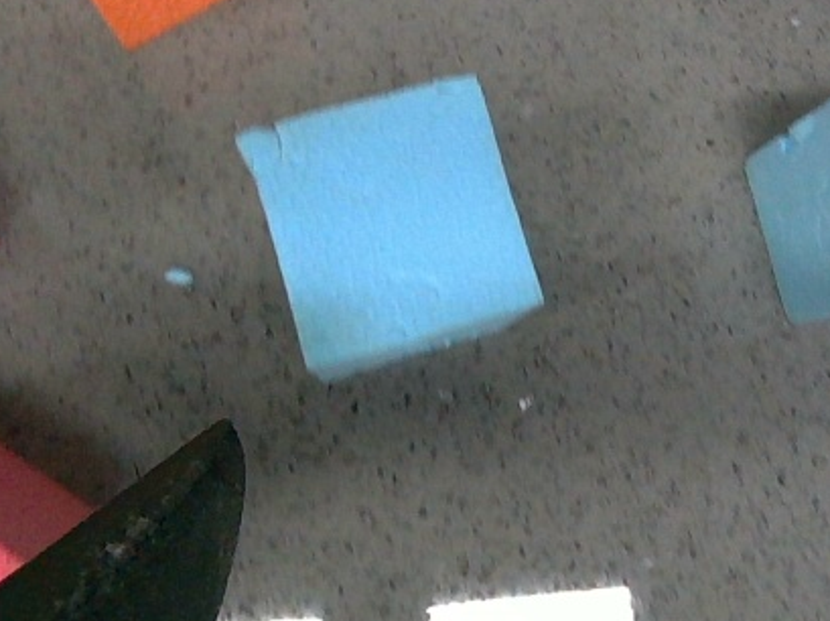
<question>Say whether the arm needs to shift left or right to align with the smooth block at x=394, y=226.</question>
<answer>left</answer>
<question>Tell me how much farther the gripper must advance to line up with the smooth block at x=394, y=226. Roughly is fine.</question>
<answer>9 cm</answer>
